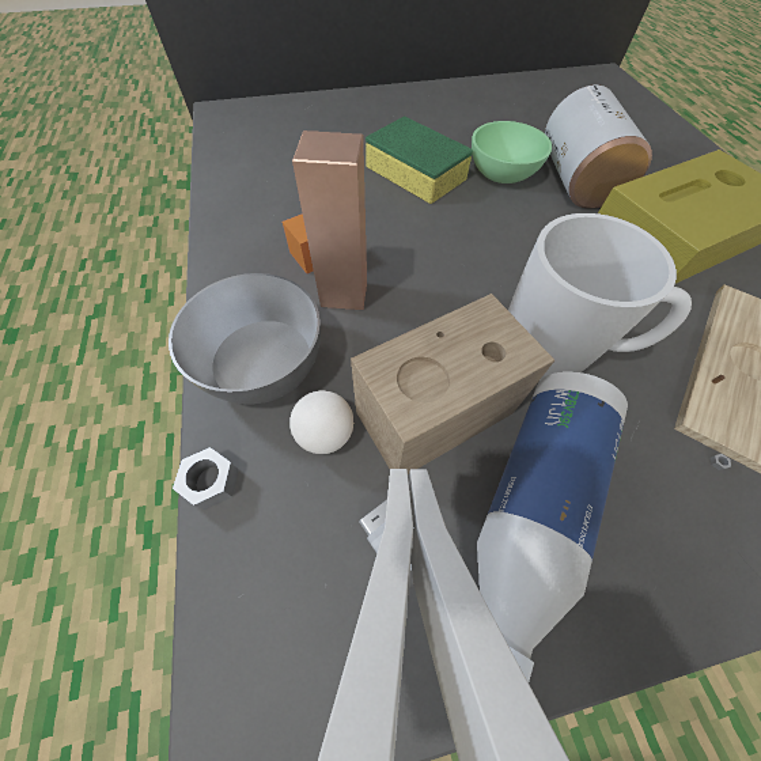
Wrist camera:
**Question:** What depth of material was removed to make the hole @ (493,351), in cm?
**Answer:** 1.5 centimeters

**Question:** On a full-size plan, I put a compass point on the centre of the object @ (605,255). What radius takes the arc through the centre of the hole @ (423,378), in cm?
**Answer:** 13.8 centimeters

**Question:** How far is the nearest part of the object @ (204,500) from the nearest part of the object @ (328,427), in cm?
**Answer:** 4.3 centimeters

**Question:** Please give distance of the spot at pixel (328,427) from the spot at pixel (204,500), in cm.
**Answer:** 9.0 centimeters

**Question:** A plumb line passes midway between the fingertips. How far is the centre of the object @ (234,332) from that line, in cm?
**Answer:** 16.9 centimeters

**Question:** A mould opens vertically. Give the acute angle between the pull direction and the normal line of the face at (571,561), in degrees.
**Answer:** 23 degrees

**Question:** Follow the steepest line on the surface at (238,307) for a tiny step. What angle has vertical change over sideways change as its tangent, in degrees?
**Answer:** 70 degrees

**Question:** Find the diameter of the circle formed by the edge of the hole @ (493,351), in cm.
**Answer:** 1.4 centimeters

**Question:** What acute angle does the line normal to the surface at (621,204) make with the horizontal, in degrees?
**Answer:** 1 degree

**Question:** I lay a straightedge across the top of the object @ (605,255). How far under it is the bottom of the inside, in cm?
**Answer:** 9.3 centimeters

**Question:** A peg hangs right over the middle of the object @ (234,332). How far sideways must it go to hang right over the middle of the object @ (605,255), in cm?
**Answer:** 23.4 centimeters

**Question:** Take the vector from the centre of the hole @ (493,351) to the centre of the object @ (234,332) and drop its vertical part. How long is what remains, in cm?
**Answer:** 16.6 centimeters

